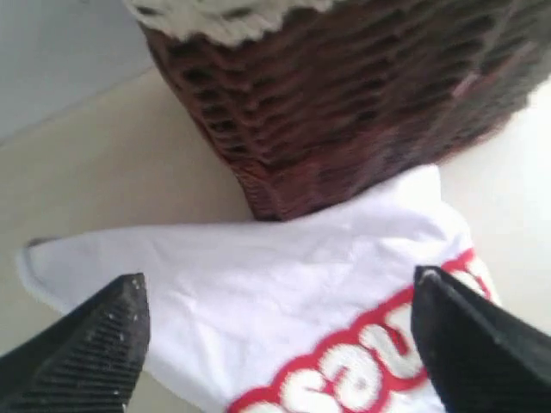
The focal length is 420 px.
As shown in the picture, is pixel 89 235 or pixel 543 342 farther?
pixel 89 235

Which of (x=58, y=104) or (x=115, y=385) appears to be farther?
(x=58, y=104)

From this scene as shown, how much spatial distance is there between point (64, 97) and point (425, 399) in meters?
0.453

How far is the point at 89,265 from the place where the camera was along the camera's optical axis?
399 millimetres

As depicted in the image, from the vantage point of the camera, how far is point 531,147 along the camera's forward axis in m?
0.398

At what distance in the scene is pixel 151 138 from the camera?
17.52 inches

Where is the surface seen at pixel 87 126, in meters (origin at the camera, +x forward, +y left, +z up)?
(0.454, 0.198, 0.064)

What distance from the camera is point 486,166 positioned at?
39.0 centimetres

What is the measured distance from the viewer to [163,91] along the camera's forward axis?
46.3cm

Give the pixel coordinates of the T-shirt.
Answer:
(257, 285)

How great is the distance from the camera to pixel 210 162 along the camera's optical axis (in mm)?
431

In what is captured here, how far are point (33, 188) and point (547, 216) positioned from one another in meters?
0.483

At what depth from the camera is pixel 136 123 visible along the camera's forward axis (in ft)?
1.483

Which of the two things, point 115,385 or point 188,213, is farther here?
point 188,213

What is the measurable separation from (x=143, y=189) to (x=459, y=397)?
375mm

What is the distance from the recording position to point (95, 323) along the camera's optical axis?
0.291 ft

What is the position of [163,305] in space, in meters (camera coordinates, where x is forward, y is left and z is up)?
(0.381, 0.099, -0.106)

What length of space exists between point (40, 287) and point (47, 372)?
1.223ft
